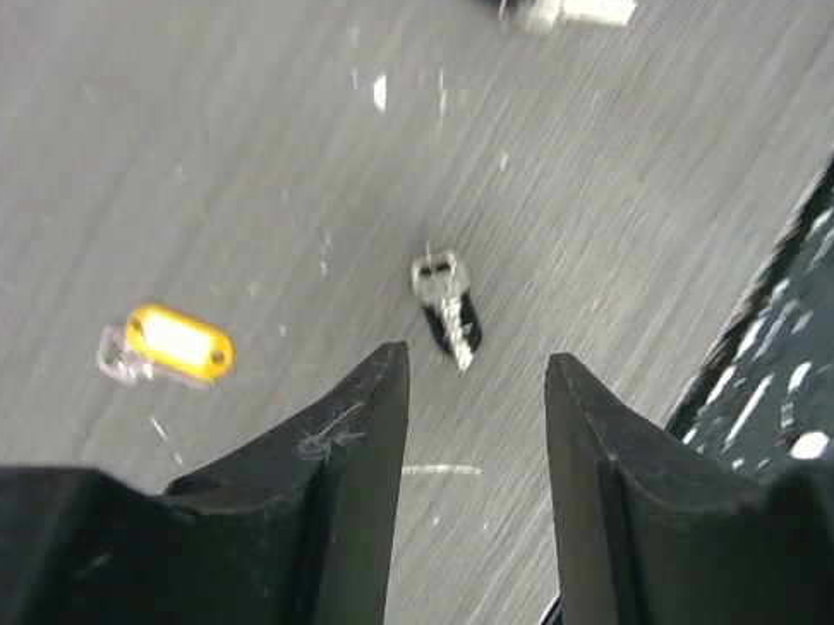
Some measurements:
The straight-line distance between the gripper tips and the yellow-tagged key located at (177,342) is 205 millimeters.
